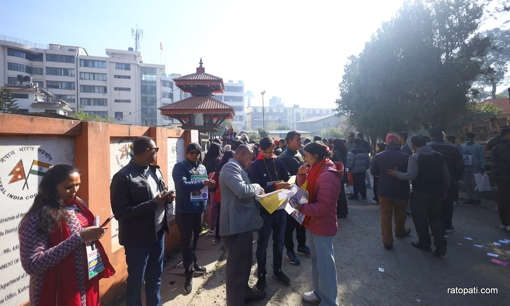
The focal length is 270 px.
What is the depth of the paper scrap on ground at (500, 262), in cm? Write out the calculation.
Endpoints: (490, 259), (508, 265)
Physical size: about 27.4 cm
Apparent size = sqrt((508 - 490)^2 + (265 - 259)^2) = 19 px
Distance from the camera = focal length * physical size / apparent size = 270 * 27.4 / 19 = 389.4 cm
